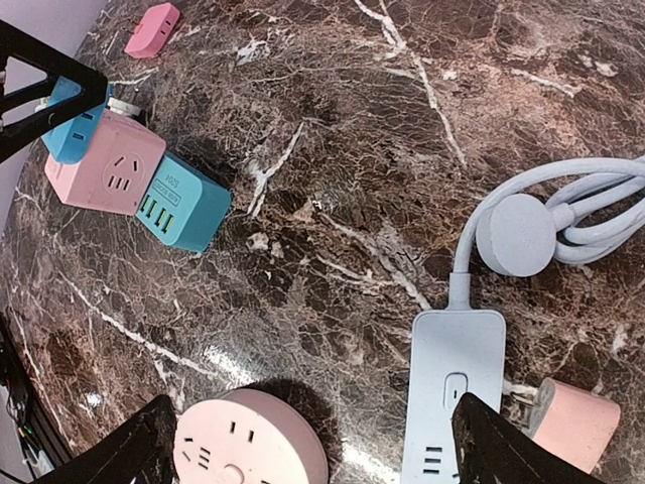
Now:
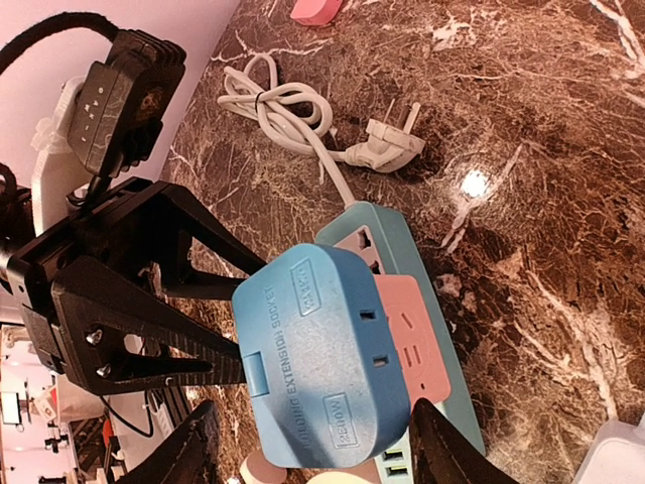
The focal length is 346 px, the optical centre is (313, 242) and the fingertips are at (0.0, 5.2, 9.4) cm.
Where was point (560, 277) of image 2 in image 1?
[346, 211]
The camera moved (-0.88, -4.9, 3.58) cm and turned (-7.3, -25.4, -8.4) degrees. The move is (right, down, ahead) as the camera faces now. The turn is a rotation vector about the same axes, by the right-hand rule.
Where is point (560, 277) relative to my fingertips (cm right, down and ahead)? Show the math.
Match in image 1: (346, 211)
Lens distortion: too large to triangulate
Depth by eye ≈ 13.1 cm
Right of the camera ≈ 11.5 cm
Down from the camera ≈ 1.6 cm
Offset = (right, down, depth) − fingertips = (11.5, 1.6, 13.1) − (0.0, 5.2, 9.4) = (11.5, -3.6, 3.7) cm
Between the fingers? no
